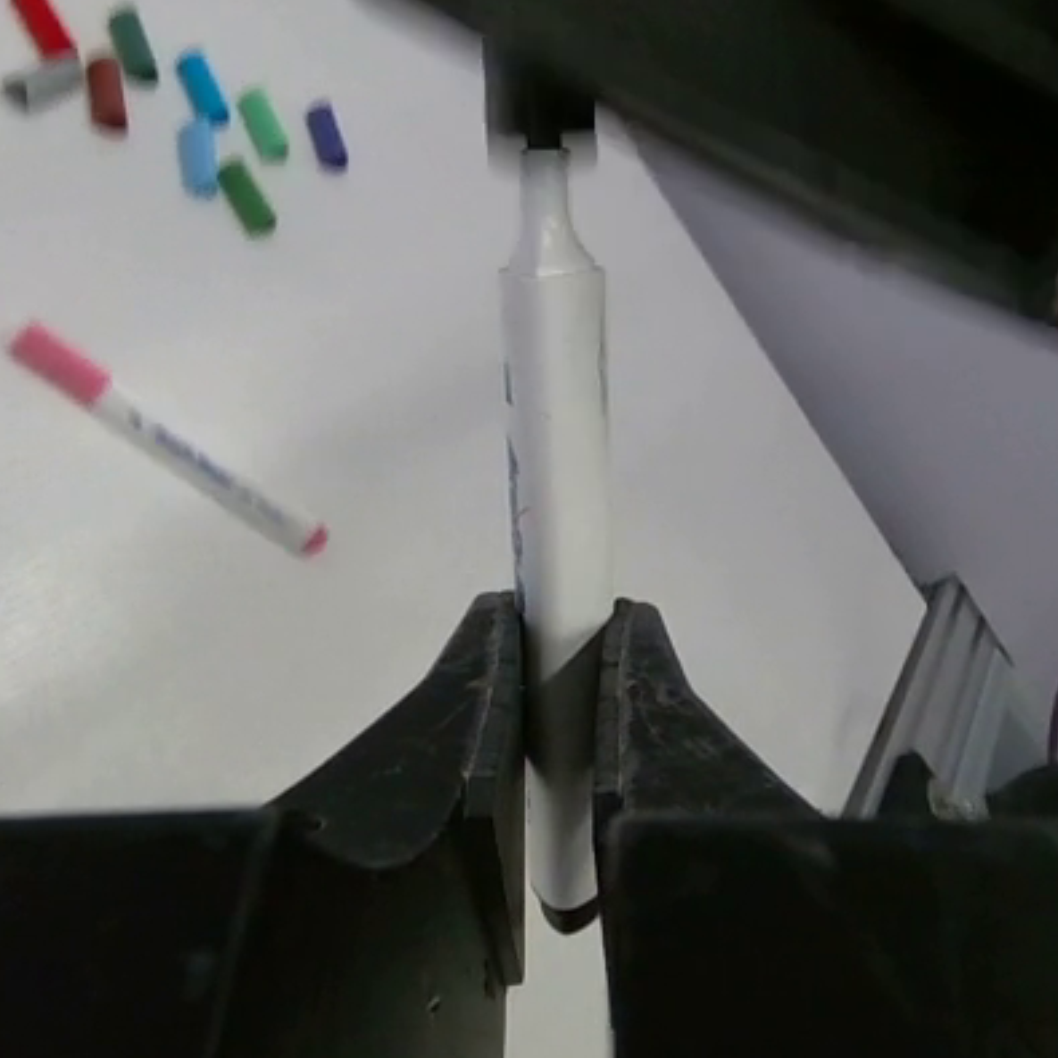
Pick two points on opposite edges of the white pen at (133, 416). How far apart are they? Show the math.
True size ≈ 12.3 cm
Endpoints: (17, 333), (320, 550)
Size in the image = √((320 - 17)² + (550 - 333)²) = 373 px
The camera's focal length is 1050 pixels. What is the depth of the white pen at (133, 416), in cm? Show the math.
Distance = focal length · true size / size in the image = 1050 · 12.3 / 373 = 34.6 cm
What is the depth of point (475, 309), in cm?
52.0
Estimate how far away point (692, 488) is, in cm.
59.9
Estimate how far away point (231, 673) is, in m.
0.35
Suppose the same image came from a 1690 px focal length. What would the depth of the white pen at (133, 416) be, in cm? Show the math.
Distance = focal length · true size / size in the image = 1690 · 12.3 / 373 = 55.7 cm
